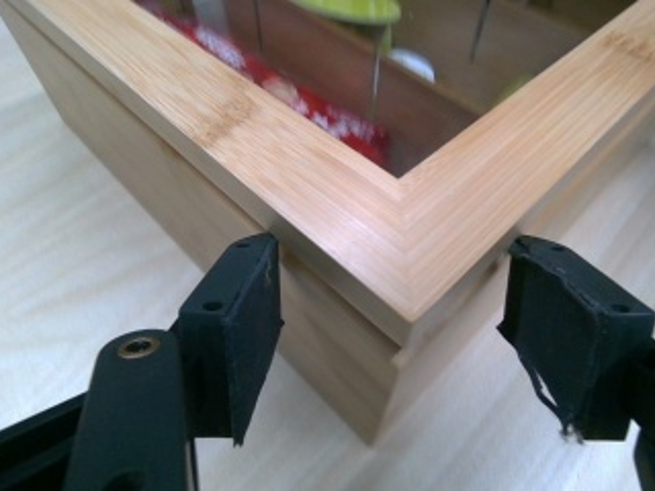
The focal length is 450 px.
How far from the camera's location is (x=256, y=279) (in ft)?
0.263

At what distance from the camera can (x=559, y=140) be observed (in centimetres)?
9.2

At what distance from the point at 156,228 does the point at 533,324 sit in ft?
0.553

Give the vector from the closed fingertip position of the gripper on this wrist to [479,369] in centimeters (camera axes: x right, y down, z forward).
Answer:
(4.0, 3.9, 5.1)

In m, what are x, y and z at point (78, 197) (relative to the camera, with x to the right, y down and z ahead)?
(-0.116, -0.023, 0.216)

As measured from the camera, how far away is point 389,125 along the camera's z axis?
166mm

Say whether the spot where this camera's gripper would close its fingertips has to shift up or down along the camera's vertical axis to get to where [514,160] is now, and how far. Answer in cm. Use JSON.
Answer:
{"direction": "up", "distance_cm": 2.5}

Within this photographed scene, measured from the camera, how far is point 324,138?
94 mm

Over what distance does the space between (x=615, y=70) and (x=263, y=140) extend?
0.094 metres

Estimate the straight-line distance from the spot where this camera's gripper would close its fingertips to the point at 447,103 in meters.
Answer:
0.064

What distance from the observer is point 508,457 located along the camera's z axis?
145mm

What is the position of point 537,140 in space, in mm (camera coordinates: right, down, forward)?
(45, -23, 92)

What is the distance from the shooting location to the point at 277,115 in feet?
0.324

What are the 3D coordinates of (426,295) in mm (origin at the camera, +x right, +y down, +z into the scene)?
(16, 8, 72)

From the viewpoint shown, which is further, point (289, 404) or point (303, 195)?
point (289, 404)

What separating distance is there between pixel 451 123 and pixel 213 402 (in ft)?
0.371

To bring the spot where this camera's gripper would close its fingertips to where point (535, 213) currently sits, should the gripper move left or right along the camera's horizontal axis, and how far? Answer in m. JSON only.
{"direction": "right", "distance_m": 0.026}

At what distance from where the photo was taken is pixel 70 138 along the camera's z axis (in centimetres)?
24.0

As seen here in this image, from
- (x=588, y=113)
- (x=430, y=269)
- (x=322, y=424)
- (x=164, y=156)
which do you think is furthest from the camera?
(x=322, y=424)

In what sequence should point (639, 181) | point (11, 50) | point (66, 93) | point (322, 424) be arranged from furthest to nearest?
1. point (11, 50)
2. point (639, 181)
3. point (66, 93)
4. point (322, 424)

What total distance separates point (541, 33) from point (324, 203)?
149mm

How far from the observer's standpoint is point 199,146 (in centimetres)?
9.4

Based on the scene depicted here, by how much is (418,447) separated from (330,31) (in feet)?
0.495

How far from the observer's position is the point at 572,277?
0.075 m

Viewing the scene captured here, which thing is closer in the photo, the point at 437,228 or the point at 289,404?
the point at 437,228

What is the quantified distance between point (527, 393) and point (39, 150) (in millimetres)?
253

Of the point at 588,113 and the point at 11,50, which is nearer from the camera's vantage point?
the point at 588,113
